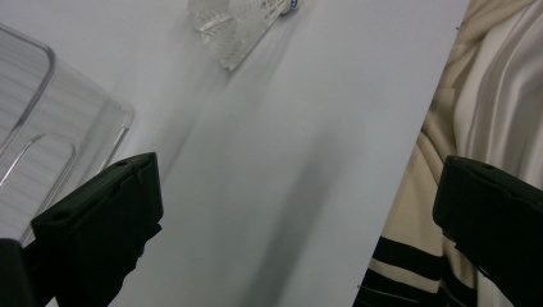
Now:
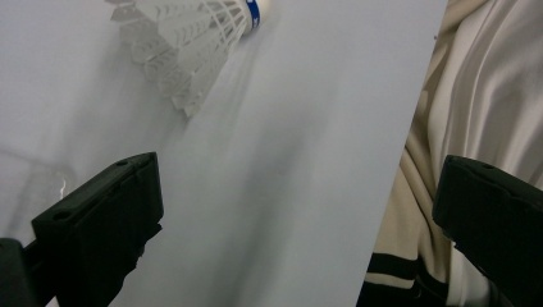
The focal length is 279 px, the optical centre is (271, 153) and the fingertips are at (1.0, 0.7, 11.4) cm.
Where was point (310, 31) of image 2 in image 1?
[341, 16]
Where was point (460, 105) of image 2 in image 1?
[487, 99]
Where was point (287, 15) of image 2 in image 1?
[322, 3]
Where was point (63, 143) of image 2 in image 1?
[131, 87]
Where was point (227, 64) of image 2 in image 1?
[267, 37]
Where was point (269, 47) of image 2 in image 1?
[304, 27]
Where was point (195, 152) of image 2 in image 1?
[232, 106]
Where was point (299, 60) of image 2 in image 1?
[329, 39]
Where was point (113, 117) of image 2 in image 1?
[172, 70]
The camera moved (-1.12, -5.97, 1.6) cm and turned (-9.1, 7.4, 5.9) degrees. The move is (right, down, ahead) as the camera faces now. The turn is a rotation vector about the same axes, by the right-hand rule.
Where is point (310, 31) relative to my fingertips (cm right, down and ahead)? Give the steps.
In image 1: (341, 16)
Lens distortion: small
Corrected for the turn = (341, 16) rotated by (9.1, -7.4, -5.9) degrees = (291, -46)
Shift in y = -46 − 31 = -77 px
Pixels from centre = -46 − 153 = -199 px
Depth = (focal length × move down − pixels from centre × move ahead) ÷ shift = (279 × (-5.97) − (-199) × 1.6) ÷ (-77) = (-1665.63 − (-318.4)) ÷ (-77) = -1347.23 ÷ (-77) = 17.5 cm
Right of the camera = (x − centre x) × depth ÷ focal length = (310 − 271) × 17.5 ÷ 279 = 2.4 cm
Down from the camera = (y − centre y) × depth ÷ focal length = (31 − 153) × 17.5 ÷ 279 = -7.7 cm
From the fingertips = (right, down, depth) − fingertips = (2.4, -7.7, 17.5) − (1.0, 0.7, 11.4) = (1.4, -8.4, 6.1) cm
Between the fingers? no
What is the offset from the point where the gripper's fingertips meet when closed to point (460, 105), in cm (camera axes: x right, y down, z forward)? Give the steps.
In image 1: (487, 99)
Lens distortion: small
Corrected for the turn = (487, 99) rotated by (9.1, -7.4, -5.9) degrees = (435, 38)
Shift in y = 38 − 105 = -67 px
Pixels from centre = 38 − 153 = -115 px
Depth = (focal length × move down − pixels from centre × move ahead) ÷ shift = (279 × (-5.97) − (-115) × 1.6) ÷ (-67) = (-1665.63 − (-184)) ÷ (-67) = -1481.63 ÷ (-67) = 22.1 cm
Right of the camera ≈ 15.1 cm
Down from the camera ≈ -3.9 cm
From the fingertips = (right, down, depth) − fingertips = (15.1, -3.9, 22.1) − (1.0, 0.7, 11.4) = (14.1, -4.6, 10.7) cm
Between the fingers? no
